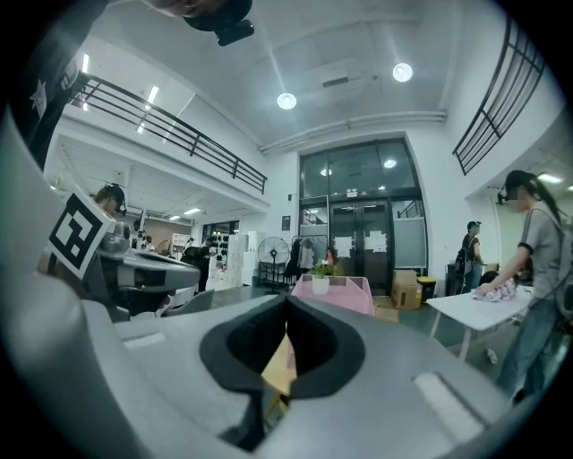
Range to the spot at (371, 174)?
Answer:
3.36 m.
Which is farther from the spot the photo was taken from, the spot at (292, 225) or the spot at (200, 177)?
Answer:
The spot at (292, 225).
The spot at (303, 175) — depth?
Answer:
4.38 m.
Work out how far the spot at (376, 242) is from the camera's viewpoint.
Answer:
3.02 m.
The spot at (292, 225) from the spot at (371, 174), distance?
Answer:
2.74 m.
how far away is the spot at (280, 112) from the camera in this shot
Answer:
3.15 m.
